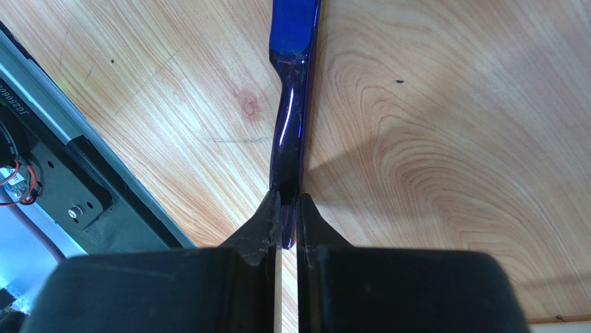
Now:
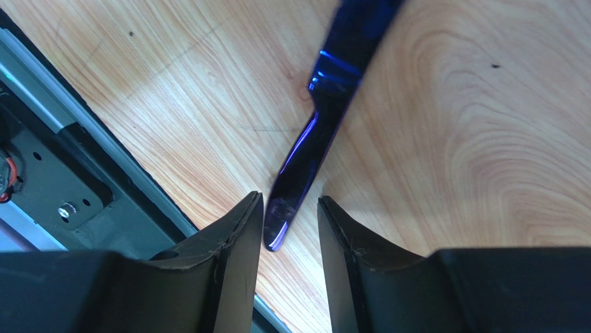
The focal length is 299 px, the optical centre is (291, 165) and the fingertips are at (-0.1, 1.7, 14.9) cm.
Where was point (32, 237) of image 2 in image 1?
[53, 236]
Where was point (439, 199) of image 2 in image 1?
[377, 205]
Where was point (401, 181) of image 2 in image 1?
[341, 188]
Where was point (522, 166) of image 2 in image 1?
[444, 174]
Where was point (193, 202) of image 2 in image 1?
[175, 206]
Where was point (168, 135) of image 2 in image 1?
[149, 146]
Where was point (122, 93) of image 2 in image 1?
[111, 110]
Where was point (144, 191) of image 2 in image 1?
[139, 195]
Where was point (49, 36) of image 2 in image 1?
[55, 64]
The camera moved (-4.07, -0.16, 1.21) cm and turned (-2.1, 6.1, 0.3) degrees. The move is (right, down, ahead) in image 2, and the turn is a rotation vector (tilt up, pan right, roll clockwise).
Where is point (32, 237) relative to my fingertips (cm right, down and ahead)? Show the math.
In image 1: (53, 236)
Lens distortion: small
With the camera's turn undone = (53, 236) rotated by (2.1, -6.1, -0.3) degrees = (-1, 232)
Parallax in x = -1 - 32 = -33 px
Pixels from centre = -1 - 291 = -292 px
Depth = (focal length * move right - pixels from centre * move ahead) / parallax = (299 * (-4.07) - (-292) * 1.21) / (-33) = (-1216.93 - (-353.32)) / (-33) = -863.61 / (-33) = 26.2 cm
Right of the camera ≈ -23.0 cm
Down from the camera ≈ 6.4 cm
From the fingertips = (right, down, depth) - fingertips = (-23.0, 6.4, 26.2) - (-0.1, 1.7, 14.9) = (-22.9, 4.7, 11.3) cm
Between the fingers? no
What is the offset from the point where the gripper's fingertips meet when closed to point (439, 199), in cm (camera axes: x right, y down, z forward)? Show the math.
In image 1: (377, 205)
Lens distortion: small
With the camera's turn undone = (377, 205) rotated by (2.1, -6.1, -0.3) degrees = (343, 193)
Parallax in x = 343 - 439 = -96 px
Pixels from centre = 343 - 291 = 52 px
Depth = (focal length * move right - pixels from centre * move ahead) / parallax = (299 * (-4.07) - 52 * 1.21) / (-96) = (-1216.93 - 62.92) / (-96) = -1279.85 / (-96) = 13.3 cm
Right of the camera = (x - centre x) * depth / focal length = (439 - 291) * 13.3 / 299 = 6.6 cm
Down from the camera = (y - centre y) * depth / focal length = (199 - 165) * 13.3 / 299 = 1.5 cm
From the fingertips = (right, down, depth) - fingertips = (6.6, 1.5, 13.3) - (-0.1, 1.7, 14.9) = (6.7, -0.2, -1.6) cm
Between the fingers? no
